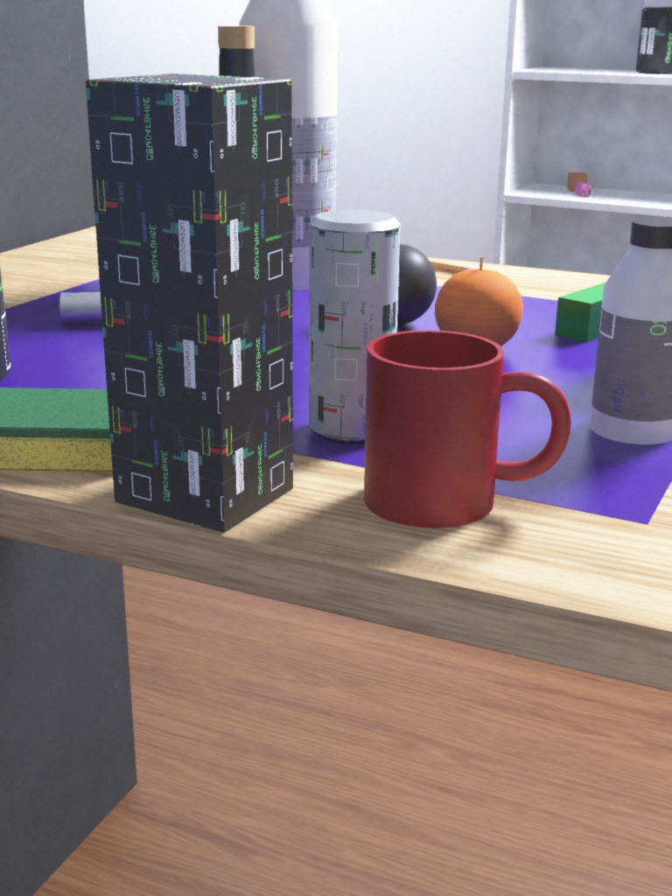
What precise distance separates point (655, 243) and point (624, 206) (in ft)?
5.203

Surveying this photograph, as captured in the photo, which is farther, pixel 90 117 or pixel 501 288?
pixel 501 288

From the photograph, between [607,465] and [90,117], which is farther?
[607,465]

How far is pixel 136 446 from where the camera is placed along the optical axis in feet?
1.877

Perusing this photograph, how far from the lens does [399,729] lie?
5.863ft

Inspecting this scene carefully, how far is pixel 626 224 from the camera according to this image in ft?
7.693

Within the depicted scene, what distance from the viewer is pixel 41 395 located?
67.2 centimetres

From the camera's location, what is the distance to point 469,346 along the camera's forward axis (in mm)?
594

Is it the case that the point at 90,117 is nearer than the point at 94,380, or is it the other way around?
the point at 90,117

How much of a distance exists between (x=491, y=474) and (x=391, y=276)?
0.141 meters

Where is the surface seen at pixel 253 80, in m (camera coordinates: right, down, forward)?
(-0.039, -0.173, 0.523)

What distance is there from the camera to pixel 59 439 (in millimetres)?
624

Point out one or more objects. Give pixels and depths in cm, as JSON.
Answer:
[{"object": "can", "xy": [348, 313], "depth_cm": 64.1}, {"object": "mug", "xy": [444, 427], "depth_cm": 54.8}]

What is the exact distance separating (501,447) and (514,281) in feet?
1.464

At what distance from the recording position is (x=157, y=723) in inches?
70.68

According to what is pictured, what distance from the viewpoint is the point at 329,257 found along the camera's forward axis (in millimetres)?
633

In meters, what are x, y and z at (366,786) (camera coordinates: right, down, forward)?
(0.045, 0.505, 1.656)

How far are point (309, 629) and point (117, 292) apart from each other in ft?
5.186
